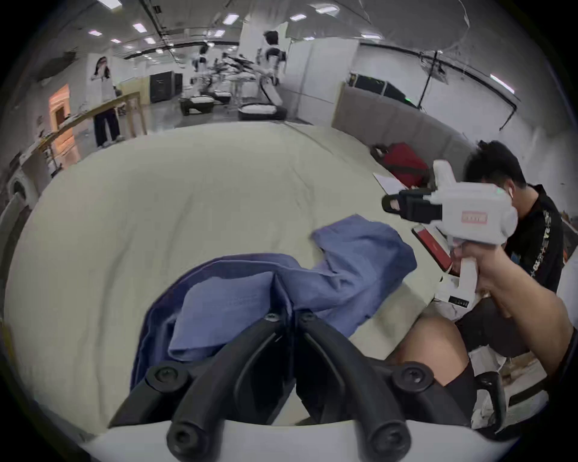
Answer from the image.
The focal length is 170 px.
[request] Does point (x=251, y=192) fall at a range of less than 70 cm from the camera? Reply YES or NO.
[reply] YES.
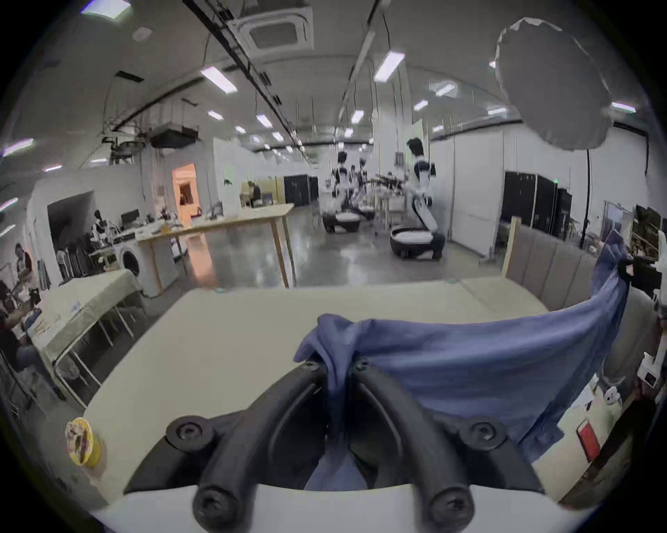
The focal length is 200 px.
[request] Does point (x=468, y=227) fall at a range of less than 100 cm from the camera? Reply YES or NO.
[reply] NO.
